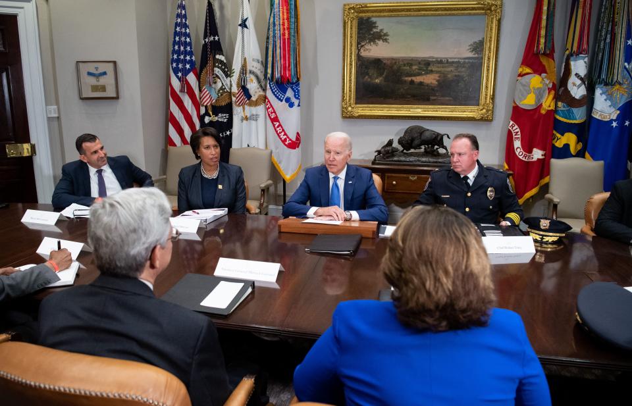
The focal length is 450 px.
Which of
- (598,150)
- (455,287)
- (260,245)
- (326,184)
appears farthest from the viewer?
(598,150)

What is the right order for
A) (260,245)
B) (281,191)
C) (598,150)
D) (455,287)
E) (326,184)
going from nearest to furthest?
(455,287) → (260,245) → (326,184) → (598,150) → (281,191)

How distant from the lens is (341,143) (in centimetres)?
295

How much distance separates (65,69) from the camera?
468 centimetres

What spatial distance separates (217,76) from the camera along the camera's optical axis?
5.00 m

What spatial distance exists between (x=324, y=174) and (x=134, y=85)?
2.70 meters

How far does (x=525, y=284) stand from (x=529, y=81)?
10.6 feet

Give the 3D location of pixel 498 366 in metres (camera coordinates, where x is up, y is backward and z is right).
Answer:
(-0.32, -0.89, 0.36)

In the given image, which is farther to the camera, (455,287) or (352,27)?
(352,27)

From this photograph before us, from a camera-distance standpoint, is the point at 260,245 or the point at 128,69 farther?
the point at 128,69

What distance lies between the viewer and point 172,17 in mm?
5227

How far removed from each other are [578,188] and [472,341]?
3759 millimetres

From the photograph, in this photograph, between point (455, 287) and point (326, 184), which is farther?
point (326, 184)

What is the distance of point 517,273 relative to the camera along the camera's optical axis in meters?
1.92

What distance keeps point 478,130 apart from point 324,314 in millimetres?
3860

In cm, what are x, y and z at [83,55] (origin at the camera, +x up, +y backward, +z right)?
(152, -466, -239)

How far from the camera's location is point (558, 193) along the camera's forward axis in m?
4.06

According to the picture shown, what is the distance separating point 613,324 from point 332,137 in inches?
76.2

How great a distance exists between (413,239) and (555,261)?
145 centimetres

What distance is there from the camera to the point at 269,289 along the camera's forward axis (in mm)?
1754

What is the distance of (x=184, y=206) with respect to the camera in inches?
126

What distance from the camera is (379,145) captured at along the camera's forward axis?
199 inches

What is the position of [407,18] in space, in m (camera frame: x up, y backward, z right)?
(1.93, -4.73, 0.96)
